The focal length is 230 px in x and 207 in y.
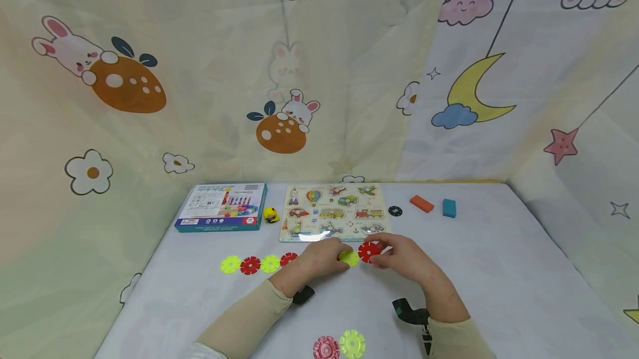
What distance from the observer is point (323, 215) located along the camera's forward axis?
0.66m

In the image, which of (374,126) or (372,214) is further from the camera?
(372,214)

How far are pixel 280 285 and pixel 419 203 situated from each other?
1.496 feet

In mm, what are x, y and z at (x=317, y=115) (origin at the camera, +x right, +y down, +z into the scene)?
(-1, -168, 553)

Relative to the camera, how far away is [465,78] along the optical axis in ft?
1.69

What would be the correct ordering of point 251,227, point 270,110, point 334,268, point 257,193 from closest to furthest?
1. point 334,268
2. point 270,110
3. point 251,227
4. point 257,193

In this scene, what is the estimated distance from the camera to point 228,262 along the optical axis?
1.873 feet

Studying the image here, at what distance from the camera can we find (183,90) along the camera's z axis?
0.51m

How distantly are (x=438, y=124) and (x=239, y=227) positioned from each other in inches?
23.74

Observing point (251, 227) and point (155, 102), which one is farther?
point (251, 227)

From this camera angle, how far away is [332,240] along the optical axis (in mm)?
536

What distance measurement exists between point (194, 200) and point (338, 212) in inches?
16.55

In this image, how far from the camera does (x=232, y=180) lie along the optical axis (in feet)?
2.47

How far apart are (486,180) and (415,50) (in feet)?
1.74

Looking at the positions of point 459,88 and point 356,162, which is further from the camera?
point 356,162

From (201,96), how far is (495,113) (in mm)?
694

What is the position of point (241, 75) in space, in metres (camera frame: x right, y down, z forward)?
(-0.162, -0.243, 0.492)

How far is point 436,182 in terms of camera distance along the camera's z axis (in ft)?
2.50

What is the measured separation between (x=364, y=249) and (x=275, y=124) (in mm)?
393

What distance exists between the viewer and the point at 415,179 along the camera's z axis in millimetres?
752

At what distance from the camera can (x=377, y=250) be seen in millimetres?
495

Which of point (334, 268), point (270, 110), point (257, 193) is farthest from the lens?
point (257, 193)

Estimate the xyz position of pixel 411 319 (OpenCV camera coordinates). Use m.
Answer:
(0.160, 0.268, 0.399)
